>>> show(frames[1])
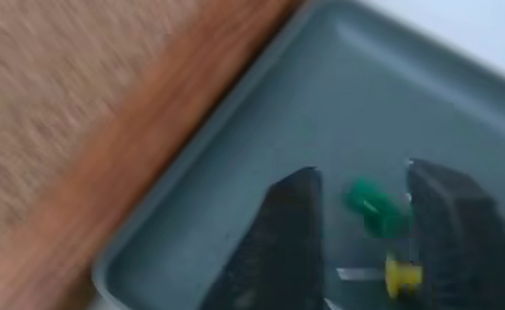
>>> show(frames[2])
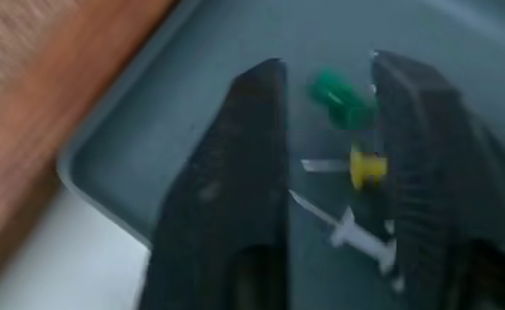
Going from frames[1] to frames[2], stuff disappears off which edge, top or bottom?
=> top
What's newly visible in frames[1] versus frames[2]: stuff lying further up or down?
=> up
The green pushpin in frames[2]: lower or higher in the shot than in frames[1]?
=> higher
